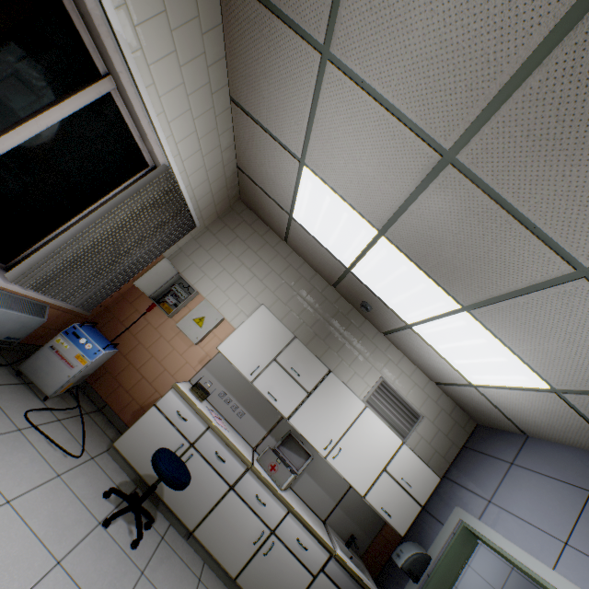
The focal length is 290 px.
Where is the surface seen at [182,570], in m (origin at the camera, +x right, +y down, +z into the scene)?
(-1.00, 2.46, 2.62)

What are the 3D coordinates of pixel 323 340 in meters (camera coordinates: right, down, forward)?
(0.41, 0.66, 4.21)

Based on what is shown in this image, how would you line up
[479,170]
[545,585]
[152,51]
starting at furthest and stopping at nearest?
[545,585] > [152,51] > [479,170]

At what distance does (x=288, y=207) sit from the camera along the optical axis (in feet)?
11.9

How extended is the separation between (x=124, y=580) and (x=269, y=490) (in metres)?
1.40

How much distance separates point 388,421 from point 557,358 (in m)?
2.29

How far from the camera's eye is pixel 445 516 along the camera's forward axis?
3426 mm

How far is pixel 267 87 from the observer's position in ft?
7.93

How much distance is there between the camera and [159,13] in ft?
6.30

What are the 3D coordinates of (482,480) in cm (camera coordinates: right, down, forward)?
(217, 215, 340)

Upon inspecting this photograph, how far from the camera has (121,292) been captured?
400 centimetres

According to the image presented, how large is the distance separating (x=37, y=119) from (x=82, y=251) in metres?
1.12

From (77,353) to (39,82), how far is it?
2.31 m

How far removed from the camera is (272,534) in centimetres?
304

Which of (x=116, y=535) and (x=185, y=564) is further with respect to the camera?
(x=185, y=564)

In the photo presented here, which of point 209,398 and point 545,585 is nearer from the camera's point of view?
point 545,585

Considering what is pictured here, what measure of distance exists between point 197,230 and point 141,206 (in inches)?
57.8

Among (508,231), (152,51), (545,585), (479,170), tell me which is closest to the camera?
(479,170)

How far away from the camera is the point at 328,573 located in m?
3.01

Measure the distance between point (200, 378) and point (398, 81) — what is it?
11.0ft

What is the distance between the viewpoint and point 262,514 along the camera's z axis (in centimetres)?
308

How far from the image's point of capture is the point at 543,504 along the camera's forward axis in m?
2.71

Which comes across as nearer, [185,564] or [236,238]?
[185,564]
